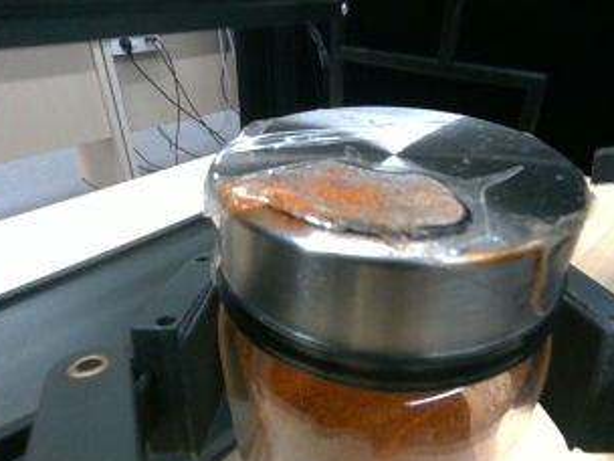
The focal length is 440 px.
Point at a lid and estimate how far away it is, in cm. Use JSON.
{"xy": [396, 213], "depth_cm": 6.2}
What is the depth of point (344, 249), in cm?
5.6
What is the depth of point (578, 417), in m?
0.079
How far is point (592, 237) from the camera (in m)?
0.416
